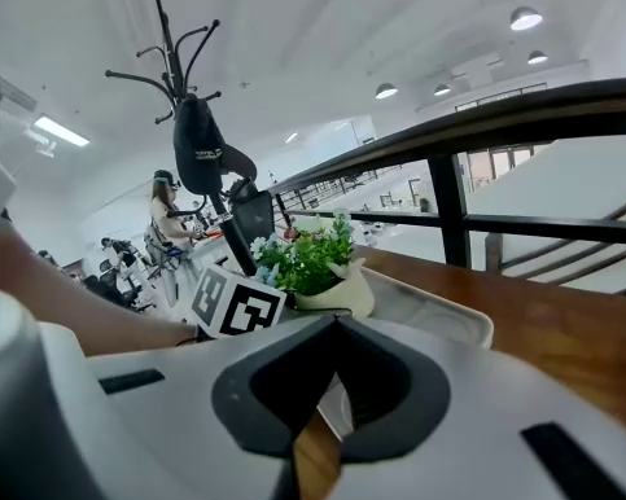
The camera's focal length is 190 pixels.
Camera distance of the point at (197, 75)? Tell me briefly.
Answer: 2.344 m or so.
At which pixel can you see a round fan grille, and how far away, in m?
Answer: I can't find the round fan grille in this picture.
